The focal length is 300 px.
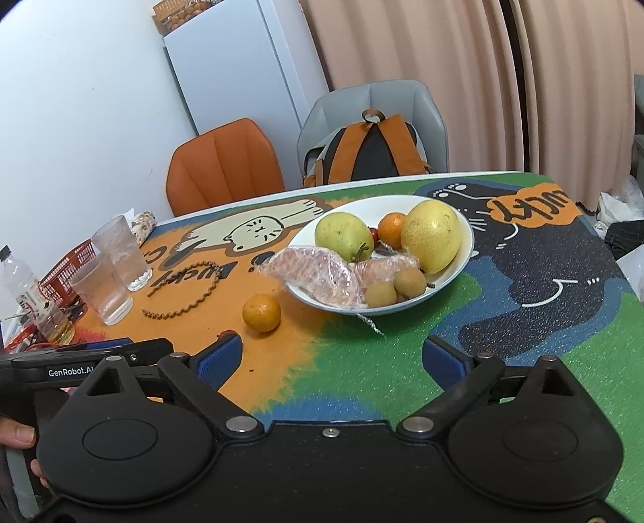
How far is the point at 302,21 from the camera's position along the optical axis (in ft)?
3.528

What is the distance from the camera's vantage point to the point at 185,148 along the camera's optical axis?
1.090m

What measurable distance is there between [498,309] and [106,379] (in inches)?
11.13

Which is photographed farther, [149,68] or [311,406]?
[149,68]

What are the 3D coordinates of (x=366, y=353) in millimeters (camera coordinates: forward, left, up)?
(251, -31, -75)

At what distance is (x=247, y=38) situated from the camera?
2.895ft

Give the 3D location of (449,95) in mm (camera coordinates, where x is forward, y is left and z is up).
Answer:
(1234, -592, 845)

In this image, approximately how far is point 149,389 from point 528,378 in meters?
0.116

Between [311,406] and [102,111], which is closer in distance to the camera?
[311,406]

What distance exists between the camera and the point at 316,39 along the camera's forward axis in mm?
1204

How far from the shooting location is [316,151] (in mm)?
868

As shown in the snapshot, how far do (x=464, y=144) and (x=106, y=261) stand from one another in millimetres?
1574

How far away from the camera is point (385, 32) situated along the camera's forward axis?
112.2 cm

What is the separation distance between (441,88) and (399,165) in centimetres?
88.6

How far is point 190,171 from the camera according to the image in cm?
109.2

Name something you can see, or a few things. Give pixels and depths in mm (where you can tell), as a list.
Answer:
- mandarin (261,312): 284 mm
- bowl (463,257): 258 mm
- glasses (110,278)

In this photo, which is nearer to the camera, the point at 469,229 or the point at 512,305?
the point at 512,305

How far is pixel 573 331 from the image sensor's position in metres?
0.193
